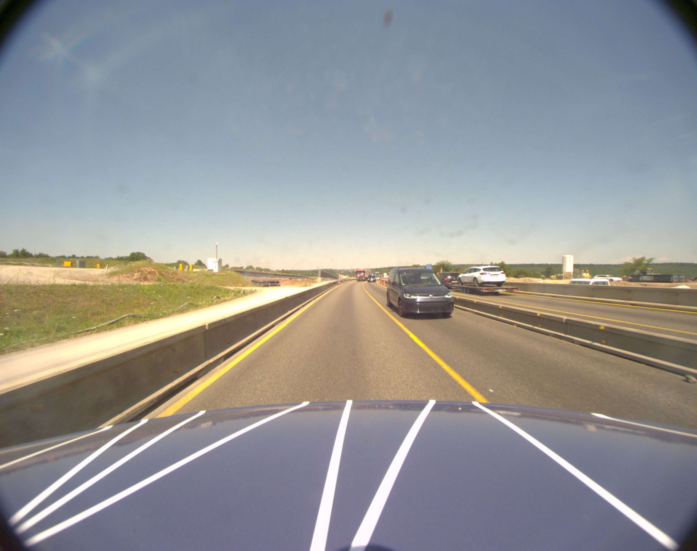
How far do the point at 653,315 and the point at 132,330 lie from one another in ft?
61.1

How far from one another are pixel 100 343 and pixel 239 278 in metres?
46.1

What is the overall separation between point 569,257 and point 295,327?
98028mm

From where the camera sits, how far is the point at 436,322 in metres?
8.22

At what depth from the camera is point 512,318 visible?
692cm

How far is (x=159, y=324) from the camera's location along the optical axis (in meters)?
9.87

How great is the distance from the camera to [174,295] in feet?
64.1

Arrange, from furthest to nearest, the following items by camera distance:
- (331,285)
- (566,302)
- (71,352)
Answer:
(331,285)
(566,302)
(71,352)

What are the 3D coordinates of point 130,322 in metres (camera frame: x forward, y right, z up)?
(10.09, -9.06, -1.81)

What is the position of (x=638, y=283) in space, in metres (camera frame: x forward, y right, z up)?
(44.87, 52.89, -1.06)

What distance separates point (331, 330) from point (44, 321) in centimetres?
1228

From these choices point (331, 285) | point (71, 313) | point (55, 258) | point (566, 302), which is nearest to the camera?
point (71, 313)

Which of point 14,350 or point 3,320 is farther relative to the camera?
point 3,320

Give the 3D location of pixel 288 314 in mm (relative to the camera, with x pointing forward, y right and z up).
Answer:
(9982, -2493, -1471)

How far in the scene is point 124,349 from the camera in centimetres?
629

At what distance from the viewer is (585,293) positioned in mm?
12265

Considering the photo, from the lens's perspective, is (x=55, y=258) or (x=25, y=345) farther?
(x=55, y=258)

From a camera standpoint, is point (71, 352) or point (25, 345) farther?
point (25, 345)

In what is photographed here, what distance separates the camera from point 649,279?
1819 inches

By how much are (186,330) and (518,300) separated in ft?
53.4

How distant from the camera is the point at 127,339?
7.46 m

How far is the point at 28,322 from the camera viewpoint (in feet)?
31.5

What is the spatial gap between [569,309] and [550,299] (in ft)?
14.3
